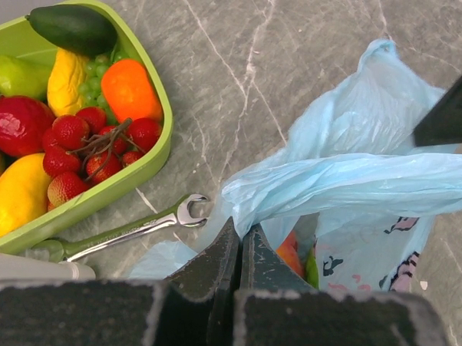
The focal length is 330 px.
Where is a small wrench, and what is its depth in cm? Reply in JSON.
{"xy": [65, 251], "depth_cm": 39.4}
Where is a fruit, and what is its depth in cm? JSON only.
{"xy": [20, 118], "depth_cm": 38.5}
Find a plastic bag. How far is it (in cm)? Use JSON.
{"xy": [350, 173], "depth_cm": 13.8}
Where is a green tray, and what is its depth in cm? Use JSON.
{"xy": [11, 38], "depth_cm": 43.0}
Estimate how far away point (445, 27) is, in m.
0.497
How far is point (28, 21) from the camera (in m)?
0.411
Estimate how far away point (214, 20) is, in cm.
51.7
